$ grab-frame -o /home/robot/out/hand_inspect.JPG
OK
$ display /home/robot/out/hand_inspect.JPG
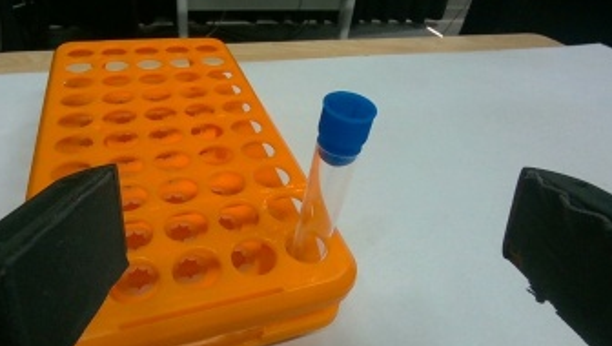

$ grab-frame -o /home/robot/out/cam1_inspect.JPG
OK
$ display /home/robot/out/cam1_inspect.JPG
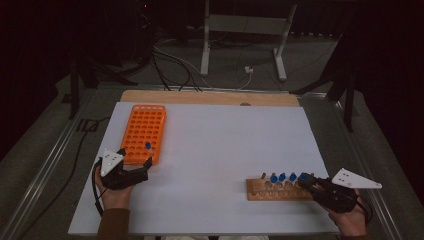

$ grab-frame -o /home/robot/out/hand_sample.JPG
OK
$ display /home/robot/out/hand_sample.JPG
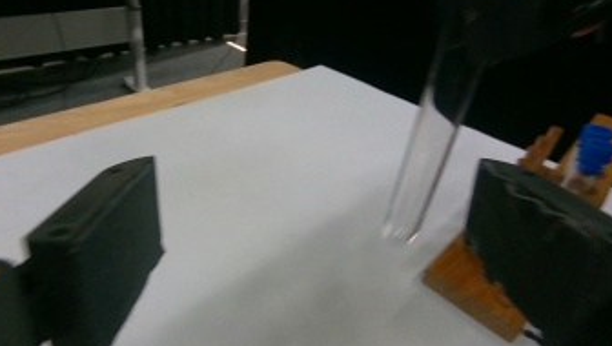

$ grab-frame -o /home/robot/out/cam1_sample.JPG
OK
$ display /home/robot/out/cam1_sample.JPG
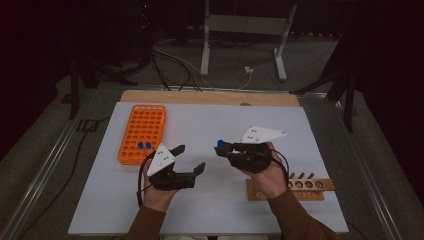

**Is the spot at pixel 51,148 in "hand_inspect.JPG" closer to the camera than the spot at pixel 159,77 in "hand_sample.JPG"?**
yes

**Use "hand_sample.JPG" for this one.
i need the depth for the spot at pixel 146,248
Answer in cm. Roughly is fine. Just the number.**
8

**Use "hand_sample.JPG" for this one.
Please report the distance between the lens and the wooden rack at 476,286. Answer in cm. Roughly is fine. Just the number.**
28

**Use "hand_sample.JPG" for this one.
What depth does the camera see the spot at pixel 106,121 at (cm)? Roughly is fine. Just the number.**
46

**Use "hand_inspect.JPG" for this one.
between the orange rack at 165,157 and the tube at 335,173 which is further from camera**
orange rack

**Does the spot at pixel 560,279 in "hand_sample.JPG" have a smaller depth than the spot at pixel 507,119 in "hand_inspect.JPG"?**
yes

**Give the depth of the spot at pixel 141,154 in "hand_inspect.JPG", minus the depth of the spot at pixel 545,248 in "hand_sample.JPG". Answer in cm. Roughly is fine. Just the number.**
12

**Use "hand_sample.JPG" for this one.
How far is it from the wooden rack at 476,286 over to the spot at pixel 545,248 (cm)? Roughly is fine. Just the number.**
23

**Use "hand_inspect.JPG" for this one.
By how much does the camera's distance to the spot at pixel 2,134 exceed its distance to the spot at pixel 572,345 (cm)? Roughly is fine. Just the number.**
6

